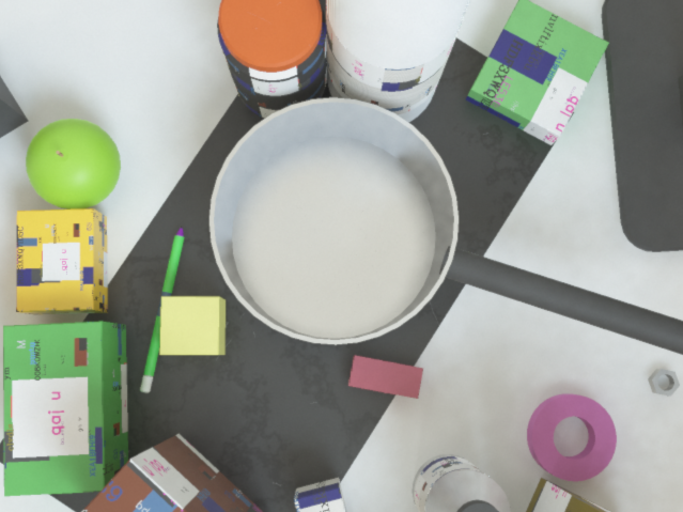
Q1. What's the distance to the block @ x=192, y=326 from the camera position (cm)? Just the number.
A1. 67.6

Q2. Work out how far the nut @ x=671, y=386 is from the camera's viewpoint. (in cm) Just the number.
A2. 71.1

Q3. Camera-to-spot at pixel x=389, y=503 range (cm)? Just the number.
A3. 70.6

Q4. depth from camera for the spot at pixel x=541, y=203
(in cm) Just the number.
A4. 73.2

